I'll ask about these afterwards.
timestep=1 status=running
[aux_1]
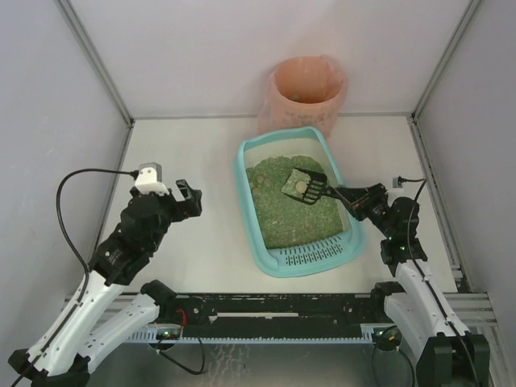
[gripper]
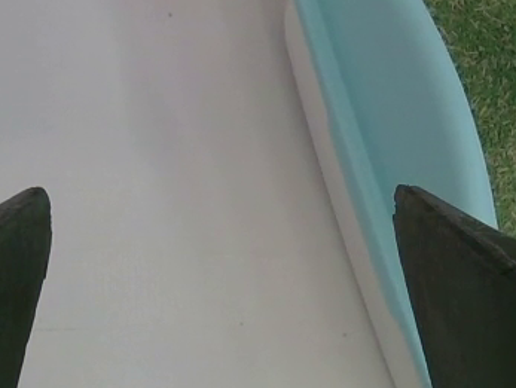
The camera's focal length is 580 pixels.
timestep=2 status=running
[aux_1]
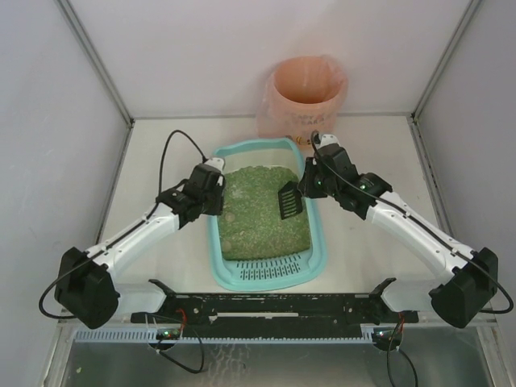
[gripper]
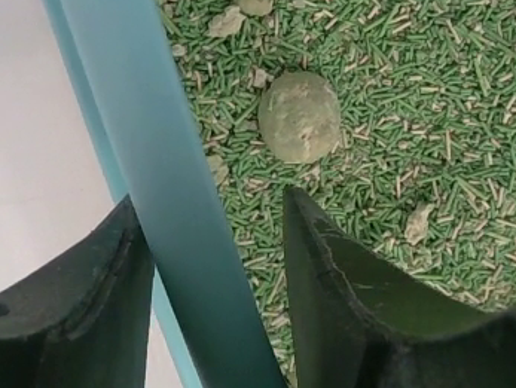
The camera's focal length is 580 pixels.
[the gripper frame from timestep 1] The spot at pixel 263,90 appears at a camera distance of 17.6 inches.
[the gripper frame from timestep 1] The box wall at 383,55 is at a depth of 12.8 inches.
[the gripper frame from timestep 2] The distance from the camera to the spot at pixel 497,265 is 10.4 inches.
